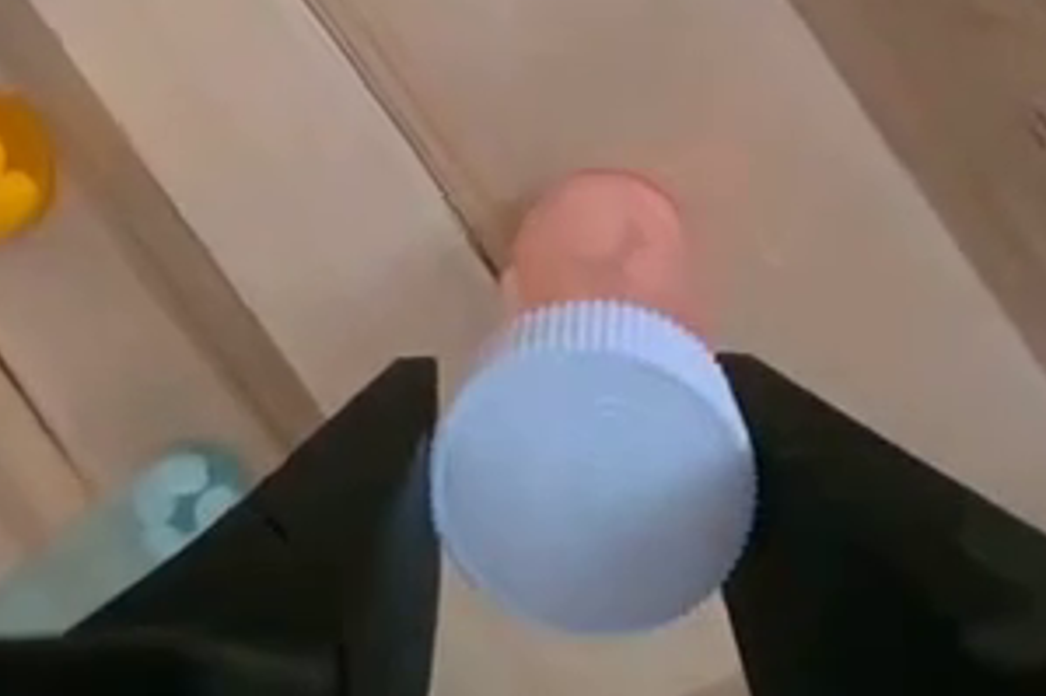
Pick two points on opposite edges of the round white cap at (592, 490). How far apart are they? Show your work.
Real size ≈ 2.6 cm
Endpoints: (592, 302), (592, 631)
Size in pixels = 631 − 302 = 329 px
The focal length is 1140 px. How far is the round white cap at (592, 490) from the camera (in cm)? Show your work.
Distance = focal length × real size / size in pixels = 1140 × 2.6 / 329 = 9.0 cm
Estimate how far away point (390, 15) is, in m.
0.153
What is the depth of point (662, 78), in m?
0.145
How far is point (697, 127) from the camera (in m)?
0.145
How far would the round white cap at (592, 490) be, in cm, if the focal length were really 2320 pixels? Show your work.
Distance = focal length × real size / size in pixels = 2320 × 2.6 / 329 = 18.3 cm
